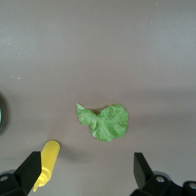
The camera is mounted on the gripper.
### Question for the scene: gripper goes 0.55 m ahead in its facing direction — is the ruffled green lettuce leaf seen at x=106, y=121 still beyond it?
No.

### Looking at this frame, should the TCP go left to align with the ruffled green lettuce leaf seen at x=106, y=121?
No.

